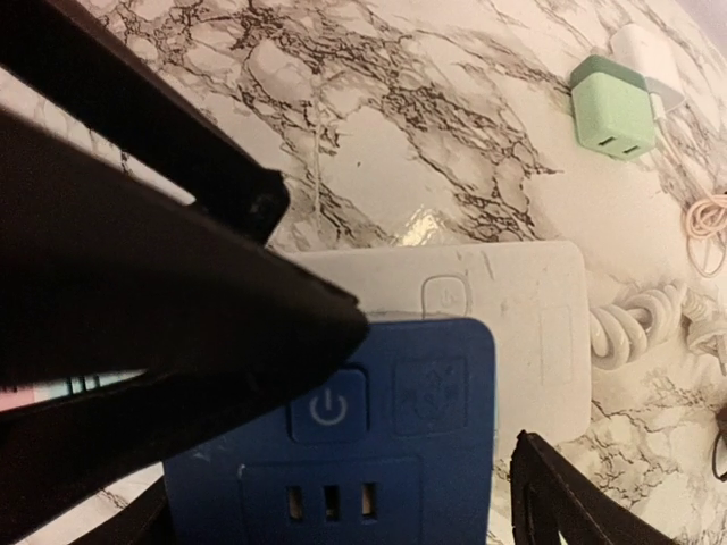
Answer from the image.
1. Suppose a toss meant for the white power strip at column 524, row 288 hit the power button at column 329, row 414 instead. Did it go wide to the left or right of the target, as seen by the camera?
left
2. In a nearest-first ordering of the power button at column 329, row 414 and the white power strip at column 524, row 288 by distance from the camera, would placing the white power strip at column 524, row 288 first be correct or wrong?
wrong
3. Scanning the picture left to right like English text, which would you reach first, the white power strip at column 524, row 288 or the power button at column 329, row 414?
the power button
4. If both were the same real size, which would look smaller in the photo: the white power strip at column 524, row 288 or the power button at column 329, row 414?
the white power strip
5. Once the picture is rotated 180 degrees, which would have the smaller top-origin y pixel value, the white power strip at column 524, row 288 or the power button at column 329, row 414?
the power button
